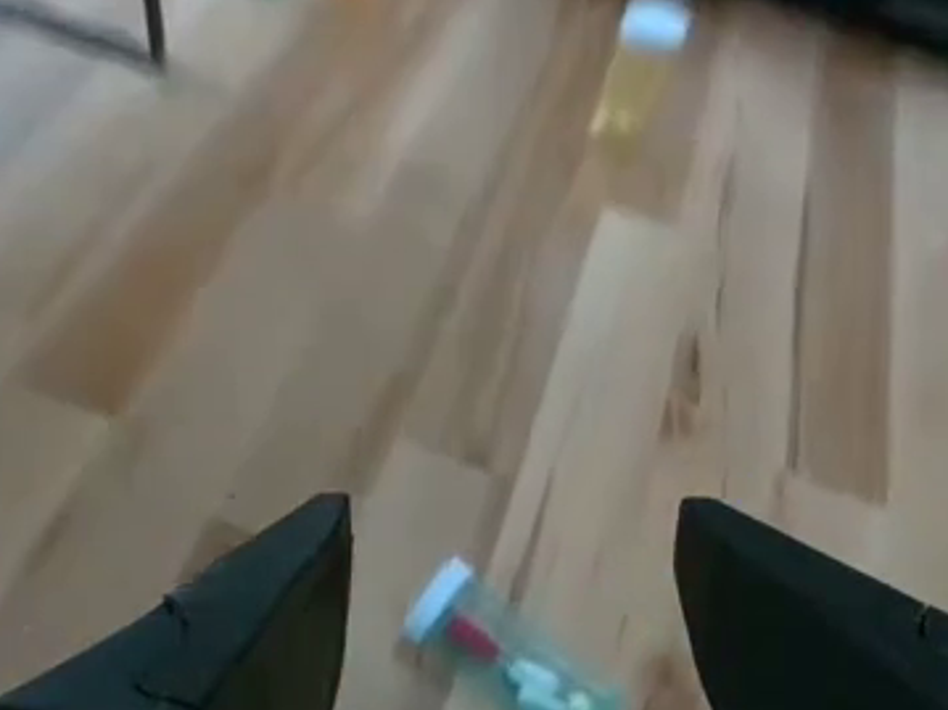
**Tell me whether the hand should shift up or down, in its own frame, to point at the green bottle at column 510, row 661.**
down

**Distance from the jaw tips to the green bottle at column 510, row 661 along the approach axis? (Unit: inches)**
~4.5 inches

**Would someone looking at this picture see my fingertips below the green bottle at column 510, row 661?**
no

